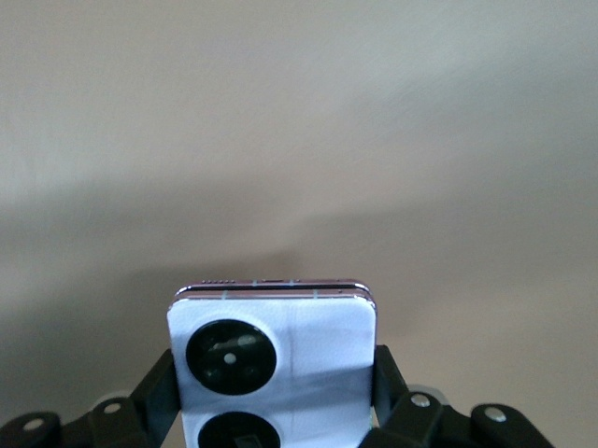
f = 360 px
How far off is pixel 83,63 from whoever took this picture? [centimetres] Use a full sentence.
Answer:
From where the picture was taken, pixel 83,63 is about 20.1 cm away.
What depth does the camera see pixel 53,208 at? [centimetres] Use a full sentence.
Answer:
Pixel 53,208 lies at roughly 21.8 cm from the camera.
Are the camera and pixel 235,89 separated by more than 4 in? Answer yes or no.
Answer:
Yes.
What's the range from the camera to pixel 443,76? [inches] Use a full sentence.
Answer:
The z-distance from the camera to pixel 443,76 is 8.6 in.
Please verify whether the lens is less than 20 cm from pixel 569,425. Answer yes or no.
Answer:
No.
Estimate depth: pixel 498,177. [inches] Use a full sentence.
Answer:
Pixel 498,177 appears at a camera distance of 9.3 in.
